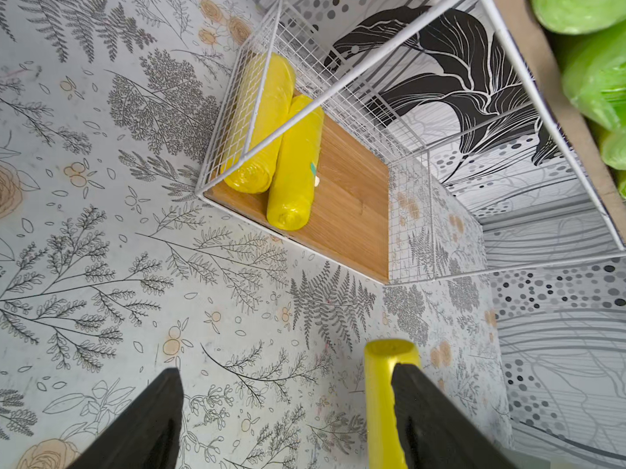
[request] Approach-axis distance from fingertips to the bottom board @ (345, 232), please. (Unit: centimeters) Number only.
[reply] 26.7
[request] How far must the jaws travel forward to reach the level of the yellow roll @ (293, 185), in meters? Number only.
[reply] 0.198
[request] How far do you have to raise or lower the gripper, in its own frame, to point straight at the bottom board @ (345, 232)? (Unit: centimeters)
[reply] down: 10.8
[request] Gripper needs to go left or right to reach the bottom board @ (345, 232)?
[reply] right
